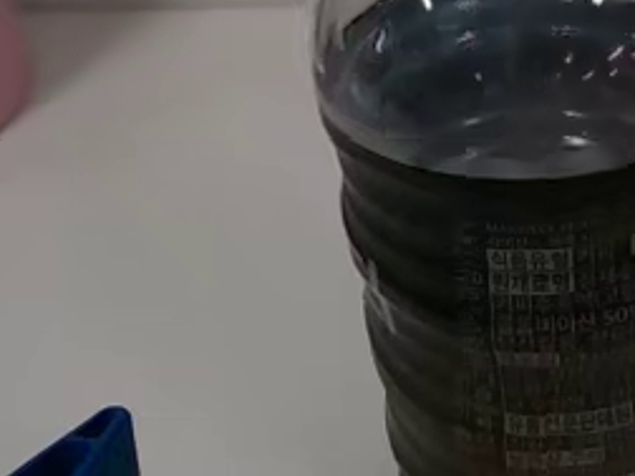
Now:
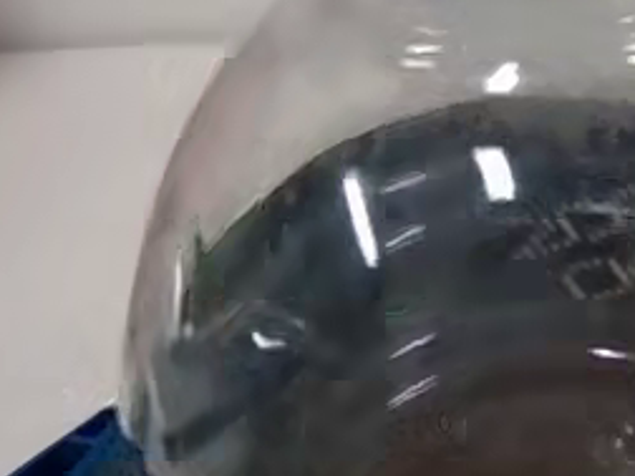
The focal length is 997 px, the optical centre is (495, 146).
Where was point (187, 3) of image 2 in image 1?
out of view
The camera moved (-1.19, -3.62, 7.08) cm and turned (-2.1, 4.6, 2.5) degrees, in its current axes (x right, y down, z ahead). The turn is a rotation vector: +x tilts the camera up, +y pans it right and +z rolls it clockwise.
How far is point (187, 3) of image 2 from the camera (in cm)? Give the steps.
Same point in image 1: out of view, so can't triangulate
Depth by eye ≈ 35.8 cm
